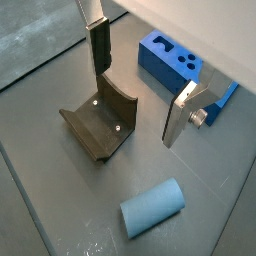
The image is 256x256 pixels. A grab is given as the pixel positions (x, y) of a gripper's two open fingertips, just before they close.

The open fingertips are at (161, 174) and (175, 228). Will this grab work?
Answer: Yes

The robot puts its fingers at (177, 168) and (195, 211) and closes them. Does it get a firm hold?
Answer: No

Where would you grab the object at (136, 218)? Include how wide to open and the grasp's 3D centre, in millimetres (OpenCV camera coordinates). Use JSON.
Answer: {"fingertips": [[143, 185], [160, 233]], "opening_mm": 62, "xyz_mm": [44, 102, 264]}

